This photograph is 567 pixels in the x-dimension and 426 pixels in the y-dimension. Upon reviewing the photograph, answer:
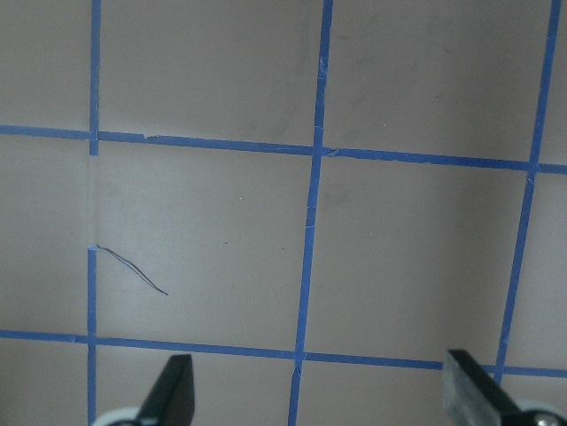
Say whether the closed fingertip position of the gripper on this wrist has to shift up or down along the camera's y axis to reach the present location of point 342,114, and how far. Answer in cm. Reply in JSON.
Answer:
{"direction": "up", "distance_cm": 16.4}

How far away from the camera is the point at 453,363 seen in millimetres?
136

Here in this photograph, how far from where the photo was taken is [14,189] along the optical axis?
463 mm

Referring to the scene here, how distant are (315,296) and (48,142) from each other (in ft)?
1.13

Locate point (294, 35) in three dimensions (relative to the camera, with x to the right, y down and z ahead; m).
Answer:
(0.010, -0.187, 0.434)

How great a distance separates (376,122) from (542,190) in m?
0.20

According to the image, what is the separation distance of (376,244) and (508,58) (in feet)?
0.79

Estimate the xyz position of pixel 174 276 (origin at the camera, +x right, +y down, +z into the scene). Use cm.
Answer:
(-12.7, 7.3, 47.6)

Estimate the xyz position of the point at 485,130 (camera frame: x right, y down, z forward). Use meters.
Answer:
(0.216, -0.089, 0.446)

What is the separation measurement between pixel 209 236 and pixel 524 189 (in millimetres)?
355

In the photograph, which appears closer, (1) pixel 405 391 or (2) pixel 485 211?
(2) pixel 485 211

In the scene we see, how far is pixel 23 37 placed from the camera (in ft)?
1.44

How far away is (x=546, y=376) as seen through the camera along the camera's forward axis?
0.49m

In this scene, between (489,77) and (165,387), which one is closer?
(165,387)

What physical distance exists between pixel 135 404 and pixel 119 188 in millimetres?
263

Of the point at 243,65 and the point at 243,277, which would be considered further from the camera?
the point at 243,277

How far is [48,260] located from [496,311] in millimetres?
522

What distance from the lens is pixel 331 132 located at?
0.45m

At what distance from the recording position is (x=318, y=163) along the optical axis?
17.89 inches

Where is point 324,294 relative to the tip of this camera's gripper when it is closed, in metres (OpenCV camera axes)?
(0.034, 0.036, 0.317)

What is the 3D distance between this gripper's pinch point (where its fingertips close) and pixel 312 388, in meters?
0.37

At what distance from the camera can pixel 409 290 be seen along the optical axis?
18.68 inches

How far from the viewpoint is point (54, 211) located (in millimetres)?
466

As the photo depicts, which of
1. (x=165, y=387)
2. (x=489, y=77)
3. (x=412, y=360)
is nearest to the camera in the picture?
(x=165, y=387)

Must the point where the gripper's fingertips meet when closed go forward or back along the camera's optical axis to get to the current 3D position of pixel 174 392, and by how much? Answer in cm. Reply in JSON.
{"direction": "back", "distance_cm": 3.8}

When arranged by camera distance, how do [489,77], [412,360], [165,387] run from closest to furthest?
[165,387] → [489,77] → [412,360]

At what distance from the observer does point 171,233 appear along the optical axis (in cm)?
46.8
